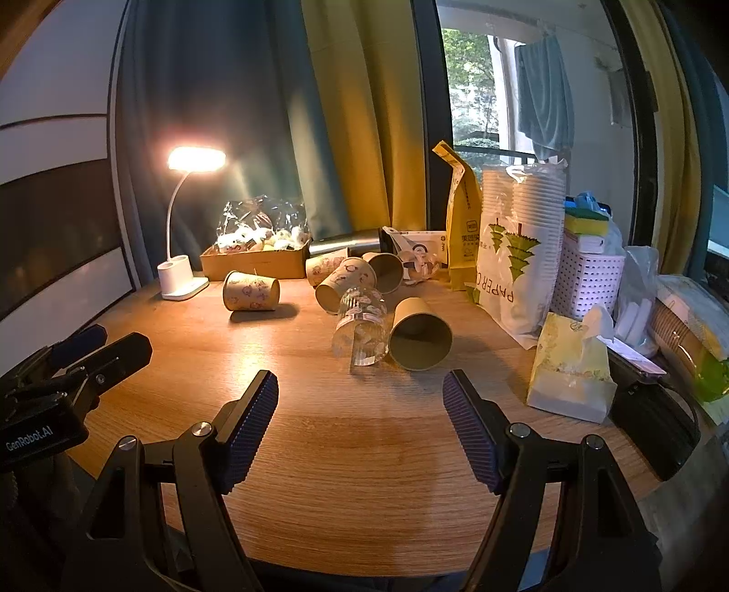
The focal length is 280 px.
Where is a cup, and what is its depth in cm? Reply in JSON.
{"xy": [244, 290], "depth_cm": 42.8}
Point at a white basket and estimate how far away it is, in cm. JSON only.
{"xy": [588, 280], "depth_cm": 28.4}
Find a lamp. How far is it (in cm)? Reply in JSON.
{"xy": [178, 282], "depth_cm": 53.0}
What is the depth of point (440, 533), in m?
0.138
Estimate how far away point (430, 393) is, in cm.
27.0
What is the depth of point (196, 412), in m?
0.250
